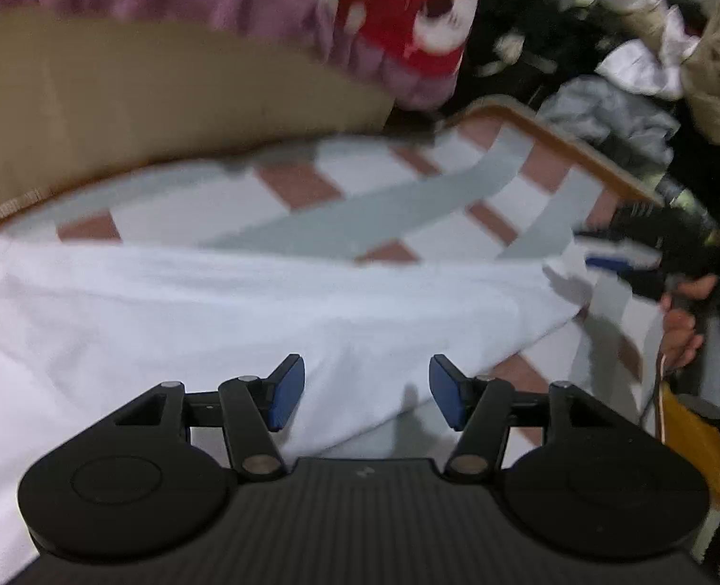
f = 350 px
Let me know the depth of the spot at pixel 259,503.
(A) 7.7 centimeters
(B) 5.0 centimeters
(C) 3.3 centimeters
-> B
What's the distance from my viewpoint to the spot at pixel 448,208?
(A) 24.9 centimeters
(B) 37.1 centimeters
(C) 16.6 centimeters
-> B
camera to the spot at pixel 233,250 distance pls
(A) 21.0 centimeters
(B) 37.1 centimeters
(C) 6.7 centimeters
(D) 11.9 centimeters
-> A
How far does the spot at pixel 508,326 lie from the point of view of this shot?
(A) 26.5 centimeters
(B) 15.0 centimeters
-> A
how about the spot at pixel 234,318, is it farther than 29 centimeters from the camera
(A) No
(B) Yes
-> A
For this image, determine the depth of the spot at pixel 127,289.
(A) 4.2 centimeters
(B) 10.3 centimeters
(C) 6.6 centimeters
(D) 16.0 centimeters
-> D
